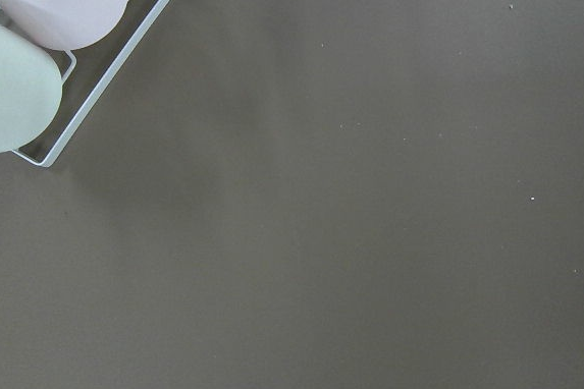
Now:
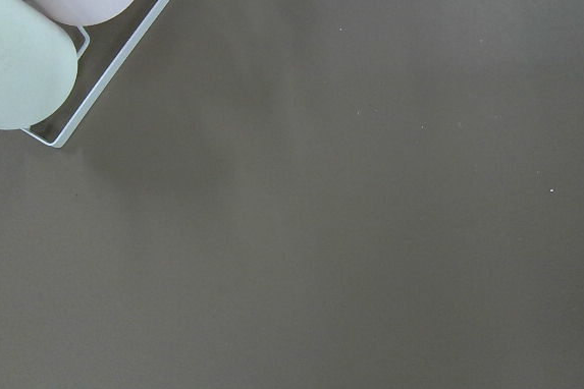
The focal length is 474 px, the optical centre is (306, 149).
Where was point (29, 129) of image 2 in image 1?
[18, 151]
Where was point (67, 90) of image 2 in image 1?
[53, 112]
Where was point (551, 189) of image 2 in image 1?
[532, 198]
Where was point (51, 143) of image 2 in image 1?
[40, 162]
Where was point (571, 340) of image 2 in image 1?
[555, 346]
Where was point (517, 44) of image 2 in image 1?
[495, 56]
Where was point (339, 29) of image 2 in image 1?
[321, 45]
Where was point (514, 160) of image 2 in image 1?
[494, 169]
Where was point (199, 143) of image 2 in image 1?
[185, 159]
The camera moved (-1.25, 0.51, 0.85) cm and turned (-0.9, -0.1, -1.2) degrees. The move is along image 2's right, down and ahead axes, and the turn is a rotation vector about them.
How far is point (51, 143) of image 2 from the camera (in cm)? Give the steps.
Same point in image 1: (40, 162)
Lens distortion: small
With the camera's turn undone = (40, 162) rotated by (0.9, 0.1, 1.2) degrees = (41, 149)
Parallax in x = 41 - 51 = -10 px
Pixels from centre = 41 - 306 = -265 px
Depth = (focal length · move right - pixels from centre · move ahead) / parallax = (474 · (-1.25) - (-265) · 0.85) / (-10) = (-592.5 - (-225.25)) / (-10) = -367.25 / (-10) = 36.7 cm
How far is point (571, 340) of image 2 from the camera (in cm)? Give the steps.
Same point in image 1: (555, 346)
Lens distortion: small
With the camera's turn undone = (555, 346) rotated by (0.9, 0.1, 1.2) degrees = (550, 343)
Parallax in x = 550 - 571 = -21 px
Pixels from centre = 550 - 306 = 244 px
Depth = (focal length · move right - pixels from centre · move ahead) / parallax = (474 · (-1.25) - 244 · 0.85) / (-21) = (-592.5 - 207.4) / (-21) = -799.9 / (-21) = 38.1 cm
